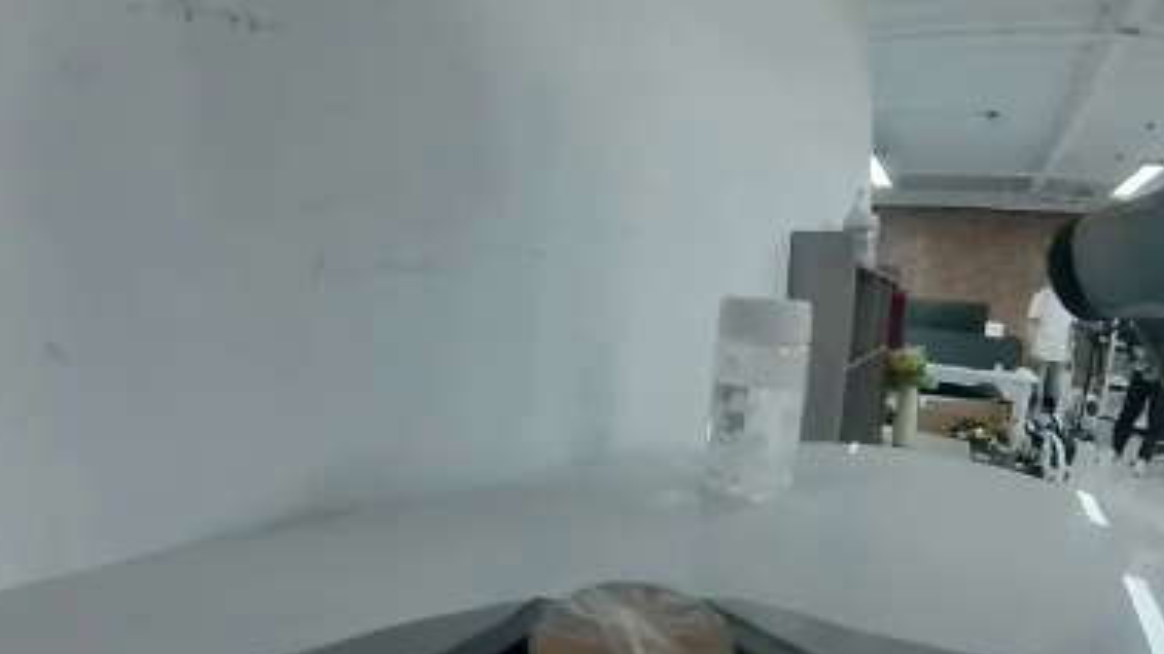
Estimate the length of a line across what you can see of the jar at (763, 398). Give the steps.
Physical span ≈ 6.6 cm
Opposite edges: (710, 394), (802, 401)
Span in the image = √((802 − 710)² + (401 − 394)²) = 92 px
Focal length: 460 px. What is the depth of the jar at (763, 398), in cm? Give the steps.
Distance from the camera = focal length × physical span / span in the image = 460 × 6.6 / 92 = 33.0 cm
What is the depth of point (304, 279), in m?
0.256
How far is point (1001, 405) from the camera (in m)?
2.881
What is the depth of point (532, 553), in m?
0.257
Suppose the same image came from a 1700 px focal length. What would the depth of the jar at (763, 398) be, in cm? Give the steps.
Distance from the camera = focal length × physical span / span in the image = 1700 × 6.6 / 92 = 122.0 cm
